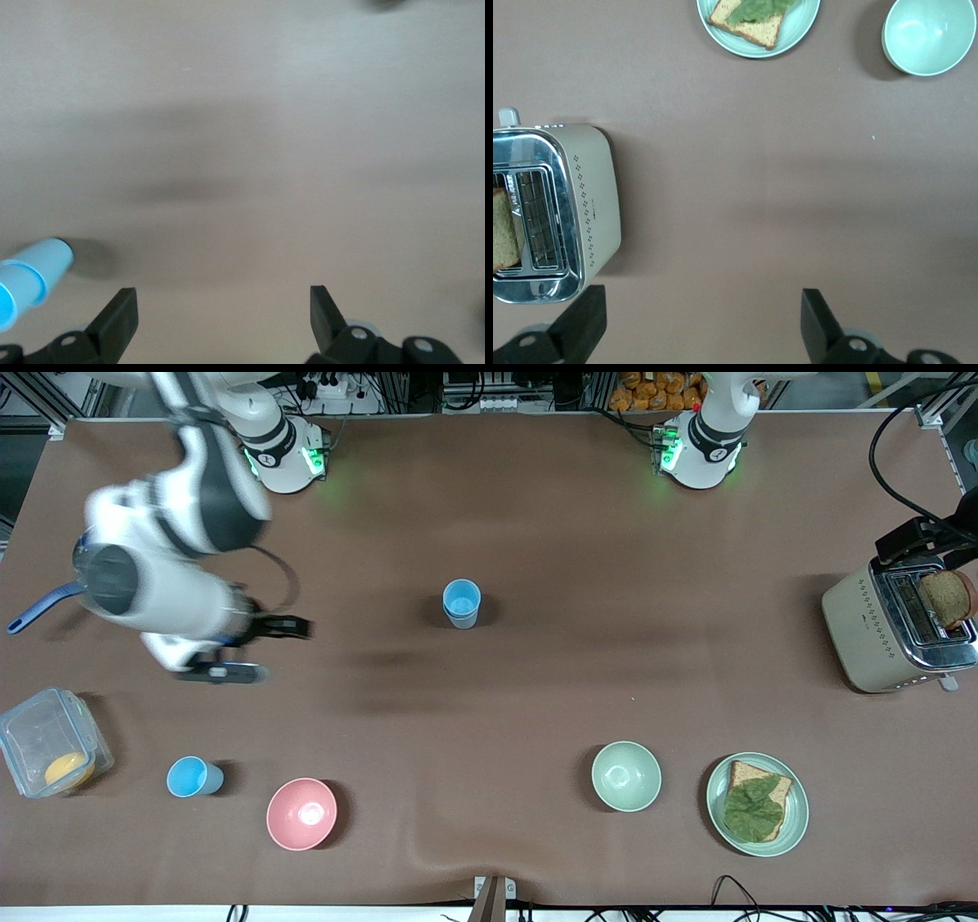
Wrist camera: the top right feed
> how far do the fingers have to go forward to get to the toaster at pixel <542, 213>
(in inches)
~12.1 inches
> Left of the end effector or right of it, where's the toaster at pixel <542, 213>?
Left
